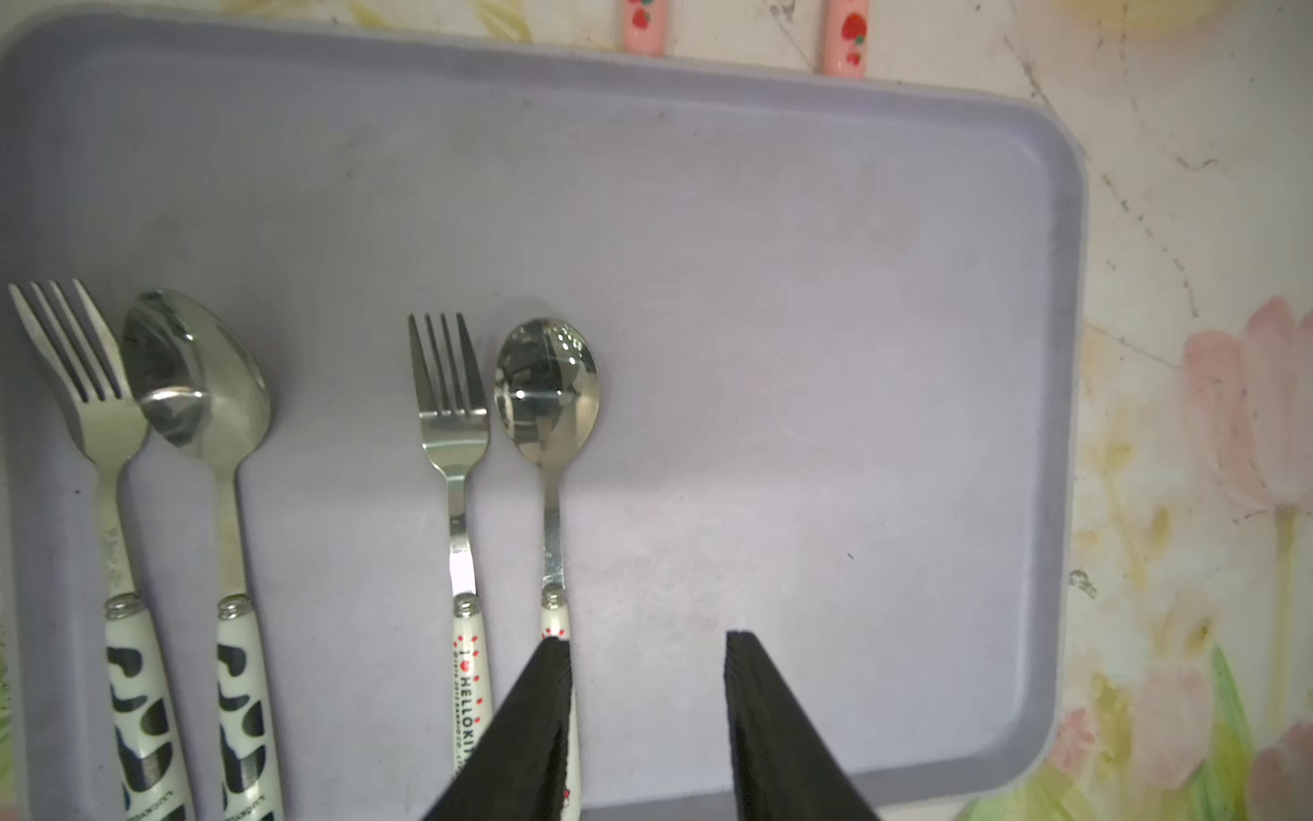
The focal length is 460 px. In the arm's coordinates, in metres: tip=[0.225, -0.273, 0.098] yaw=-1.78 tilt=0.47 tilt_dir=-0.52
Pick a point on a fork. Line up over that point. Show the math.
Fork: at (102, 414)
Going straight down, the gripper lands at: (616, 534)
Offset right in the image ≈ -0.167 m
Offset up in the image ≈ 0.045 m
Image right, in the arm's axes = (cos(yaw), sin(yaw)) = (cos(-1.78), sin(-1.78)) = (-0.208, -0.978)
Image up, in the arm's axes = (-sin(yaw), cos(yaw)) = (0.978, -0.208)
Move = offset right · image right + offset up · image up = -0.167 · (-0.208, -0.978) + 0.045 · (0.978, -0.208) = (0.079, 0.154) m
Target = tip + move = (0.225, -0.273) + (0.079, 0.154) = (0.304, -0.119) m
Distance to move = √(0.079² + 0.154²) = 0.173 m
Lined up to begin with (within 0.02 m)? 0.173 ≥ 0.02, so no
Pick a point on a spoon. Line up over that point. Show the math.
Spoon: at (193, 374)
Going straight down, the gripper lands at: (616, 534)
Offset right in the image ≈ -0.130 m
Offset up in the image ≈ 0.057 m
Image right, in the arm's axes = (cos(yaw), sin(yaw)) = (cos(-1.78), sin(-1.78)) = (-0.208, -0.978)
Image up, in the arm's axes = (-sin(yaw), cos(yaw)) = (0.978, -0.208)
Move = offset right · image right + offset up · image up = -0.130 · (-0.208, -0.978) + 0.057 · (0.978, -0.208) = (0.083, 0.115) m
Target = tip + move = (0.225, -0.273) + (0.083, 0.115) = (0.308, -0.158) m
Distance to move = √(0.083² + 0.115²) = 0.142 m
Lined up to begin with (within 0.02 m)? 0.142 ≥ 0.02, so no
